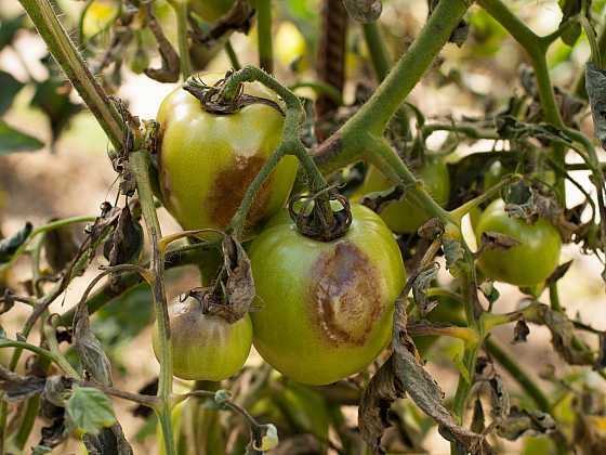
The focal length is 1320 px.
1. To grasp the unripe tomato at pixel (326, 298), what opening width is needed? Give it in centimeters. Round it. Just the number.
6
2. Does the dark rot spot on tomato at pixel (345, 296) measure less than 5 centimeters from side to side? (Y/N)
Y
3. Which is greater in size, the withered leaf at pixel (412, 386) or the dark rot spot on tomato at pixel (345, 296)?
withered leaf
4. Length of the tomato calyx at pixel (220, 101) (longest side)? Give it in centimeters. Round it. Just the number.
4
